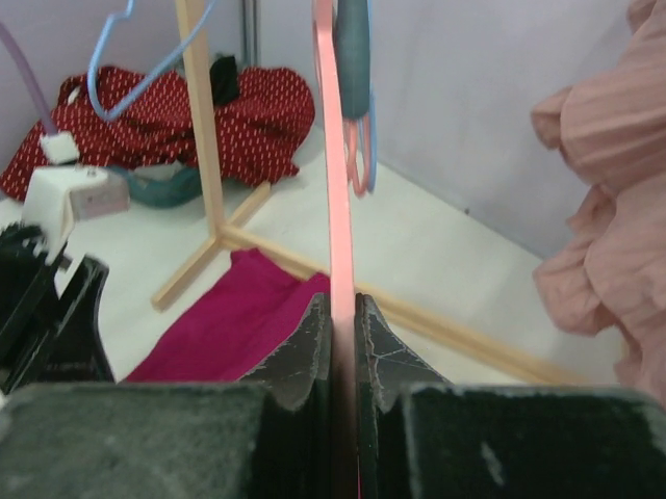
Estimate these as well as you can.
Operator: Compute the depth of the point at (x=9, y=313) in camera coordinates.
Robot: Roughly 11.5 inches.
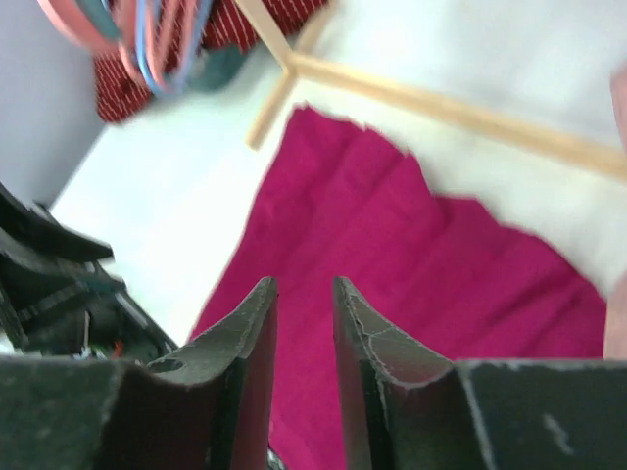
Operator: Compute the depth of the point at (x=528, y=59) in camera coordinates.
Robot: Roughly 20.8 inches.
